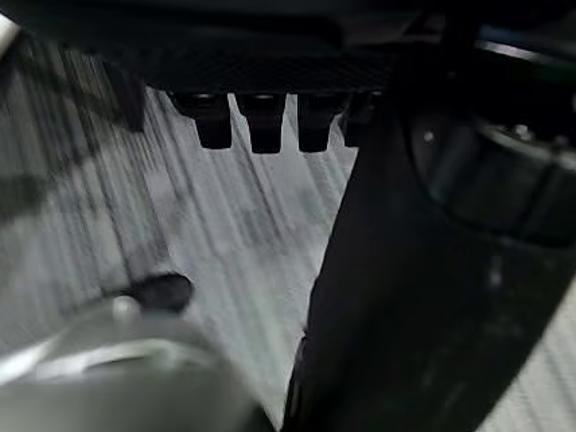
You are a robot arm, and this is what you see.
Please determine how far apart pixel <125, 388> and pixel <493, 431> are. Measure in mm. I get 697 millimetres.
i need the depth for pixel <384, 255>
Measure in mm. About 56 millimetres from the camera.
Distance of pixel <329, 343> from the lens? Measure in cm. Approximately 6.8 centimetres.
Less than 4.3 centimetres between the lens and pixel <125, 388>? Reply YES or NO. NO
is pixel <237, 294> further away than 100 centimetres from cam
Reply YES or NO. NO
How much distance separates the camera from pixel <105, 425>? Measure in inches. Estimated at 3.7 inches.
